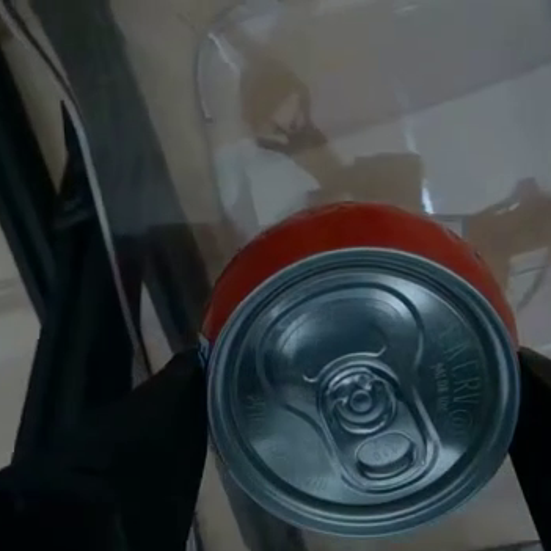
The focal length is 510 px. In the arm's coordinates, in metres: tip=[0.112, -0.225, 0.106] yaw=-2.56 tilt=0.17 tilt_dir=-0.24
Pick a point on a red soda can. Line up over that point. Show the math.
Red soda can: at (361, 393)
Going straight down, the gripper lands at: (341, 376)
Gap right in the image ≈ 0.004 m
Gap up in the image ≈ 0.004 m
Image right, in the arm's axes = (cos(yaw), sin(yaw)) = (cos(-2.56), sin(-2.56)) = (-0.836, -0.549)
Image up, in the arm's axes = (-sin(yaw), cos(yaw)) = (0.549, -0.836)
Move = gap right × image right + gap up × image up = 0.004 × (-0.836, -0.549) + 0.004 × (0.549, -0.836) = (-0.001, -0.006) m
New position = tip + move = (0.112, -0.225) + (-0.001, -0.006) = (0.111, -0.231) m
Distance to move = √((-0.001)² + (-0.006)²) = 0.006 m
Lined up already (within 0.02 m)? 0.006 < 0.02, so yes
